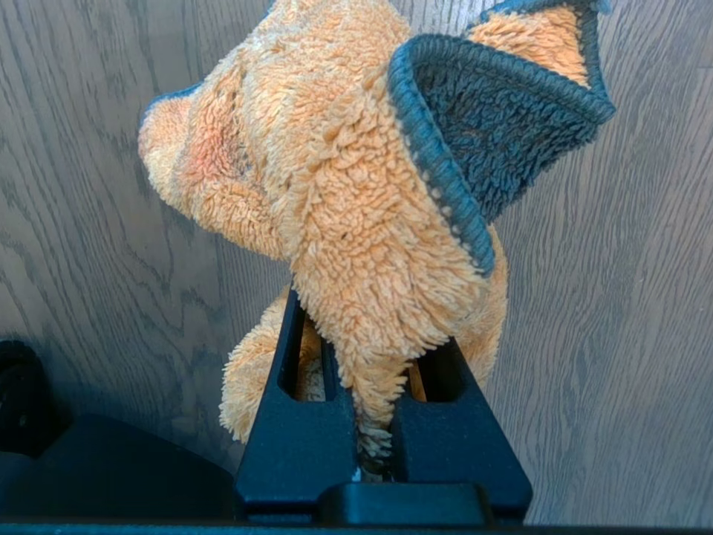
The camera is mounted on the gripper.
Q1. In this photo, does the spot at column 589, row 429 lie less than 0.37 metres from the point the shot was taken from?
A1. no

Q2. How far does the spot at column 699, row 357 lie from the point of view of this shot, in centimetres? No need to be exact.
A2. 50 centimetres

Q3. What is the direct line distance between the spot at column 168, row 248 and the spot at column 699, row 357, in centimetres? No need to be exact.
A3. 53 centimetres

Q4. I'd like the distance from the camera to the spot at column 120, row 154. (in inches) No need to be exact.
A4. 15 inches

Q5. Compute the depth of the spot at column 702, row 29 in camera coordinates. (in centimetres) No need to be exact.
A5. 37 centimetres

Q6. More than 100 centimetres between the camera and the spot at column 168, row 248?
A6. no

